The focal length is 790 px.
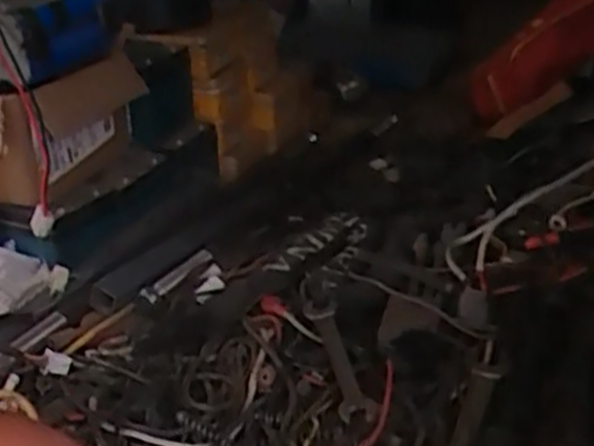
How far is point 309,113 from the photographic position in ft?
4.073

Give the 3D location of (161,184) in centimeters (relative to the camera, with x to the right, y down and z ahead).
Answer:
(-15.1, -4.3, 88.1)

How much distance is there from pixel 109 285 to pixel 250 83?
0.417m

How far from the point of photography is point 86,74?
0.795 m

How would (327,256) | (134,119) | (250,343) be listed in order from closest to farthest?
1. (250,343)
2. (327,256)
3. (134,119)

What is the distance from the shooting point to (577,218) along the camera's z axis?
2.582ft

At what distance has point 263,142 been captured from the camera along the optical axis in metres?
1.101

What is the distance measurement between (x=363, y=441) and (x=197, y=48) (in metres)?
0.578

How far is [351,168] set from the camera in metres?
1.122

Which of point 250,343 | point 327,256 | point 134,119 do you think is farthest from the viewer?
point 134,119

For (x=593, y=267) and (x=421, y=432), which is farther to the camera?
(x=593, y=267)

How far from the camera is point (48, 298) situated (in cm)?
71.0

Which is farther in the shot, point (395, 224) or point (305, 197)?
point (305, 197)

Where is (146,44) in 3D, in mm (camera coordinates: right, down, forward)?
(-172, -204, 906)

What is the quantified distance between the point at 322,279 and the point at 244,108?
0.427 metres

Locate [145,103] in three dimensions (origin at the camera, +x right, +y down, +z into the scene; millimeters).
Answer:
(-171, -135, 891)

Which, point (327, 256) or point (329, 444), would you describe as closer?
point (329, 444)

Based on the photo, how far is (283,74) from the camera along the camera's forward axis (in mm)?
1217

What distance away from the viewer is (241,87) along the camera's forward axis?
1.058 metres

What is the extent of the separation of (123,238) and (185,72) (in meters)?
0.241

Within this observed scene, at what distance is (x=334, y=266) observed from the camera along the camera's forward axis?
0.757 metres

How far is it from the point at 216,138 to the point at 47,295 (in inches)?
14.24

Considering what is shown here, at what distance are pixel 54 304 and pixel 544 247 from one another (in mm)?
457
